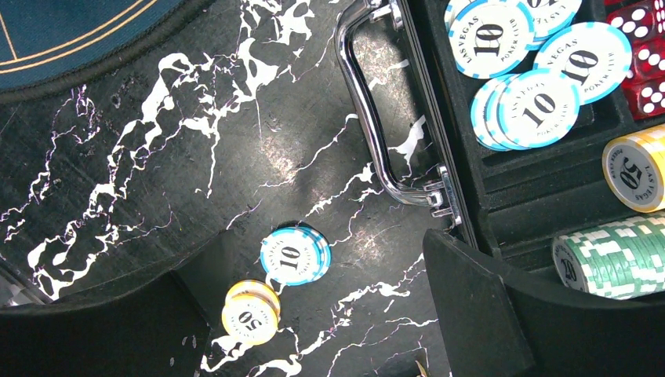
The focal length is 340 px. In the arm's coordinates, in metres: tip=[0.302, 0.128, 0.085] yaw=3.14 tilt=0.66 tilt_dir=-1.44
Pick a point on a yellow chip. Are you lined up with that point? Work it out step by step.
Yellow chip: pixel (248, 313)
Going straight down, the gripper lands at: (340, 197)
Offset right in the picture ≈ -0.064 m
Offset up in the picture ≈ -0.082 m
Picture right, in the arm's axes = (cos(yaw), sin(yaw)) = (cos(3.14), sin(3.14)) = (-1.000, 0.002)
Picture up, in the arm's axes = (-sin(yaw), cos(yaw)) = (-0.002, -1.000)
Move = offset right × picture right + offset up × picture up = -0.064 × (-1.000, 0.002) + (-0.082) × (-0.002, -1.000) = (0.064, 0.082) m
Target = tip + move = (0.302, 0.128) + (0.064, 0.082) = (0.366, 0.210) m
Length of the move = √(0.064² + 0.082²) = 0.104 m
Lined up (within 0.02 m)? 0.104 ≥ 0.02, so no
